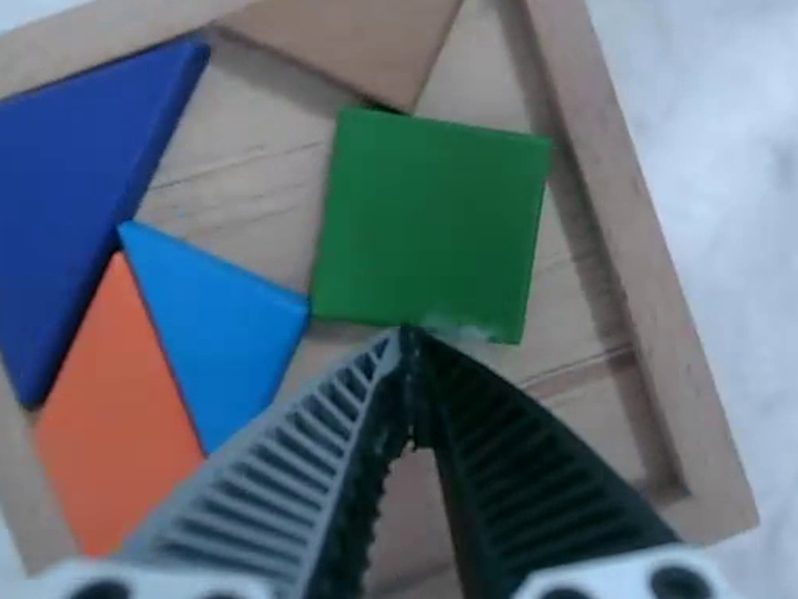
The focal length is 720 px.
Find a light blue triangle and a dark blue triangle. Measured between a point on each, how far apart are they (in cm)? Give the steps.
Light blue triangle: at (222, 319), depth ≈ 10.8 cm
Dark blue triangle: at (46, 186), depth ≈ 10.5 cm
Difference in the image plane ≈ 3.2 cm
Depth difference = 10.8 - 10.5 = 0.3 cm
Straight-line distance = √(difference in the image plane² + depth difference²) = √(3.2² + 0.3²) = 3.2 cm
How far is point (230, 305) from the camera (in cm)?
10.8
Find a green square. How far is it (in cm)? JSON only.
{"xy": [428, 225], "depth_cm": 10.9}
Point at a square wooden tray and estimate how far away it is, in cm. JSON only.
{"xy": [594, 130], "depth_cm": 10.8}
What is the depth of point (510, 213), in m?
0.109
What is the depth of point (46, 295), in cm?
10.7
